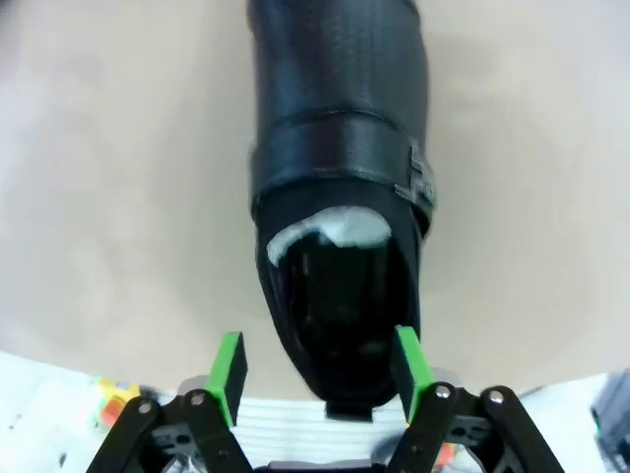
The glossy black leather shoe @ (x=340, y=188) closer than 11 inches to the lens? True or false?

true

The spot at pixel (x=232, y=125) or the spot at pixel (x=341, y=53), farther from camera?

Looks like the spot at pixel (x=232, y=125).

depth of the spot at pixel (x=100, y=62)
I need it in inches.

Looks like 7.5 inches.

How far away from the viewer does the spot at pixel (x=447, y=77) sit? I need it in inches.

Its depth is about 6.9 inches.

Quick one: depth of the spot at pixel (x=103, y=231)? I need it in inches.

Roughly 9.7 inches from the viewpoint.

From the viewpoint of this shot, is the spot at pixel (x=303, y=454) under 41 inches away? True or false?

true

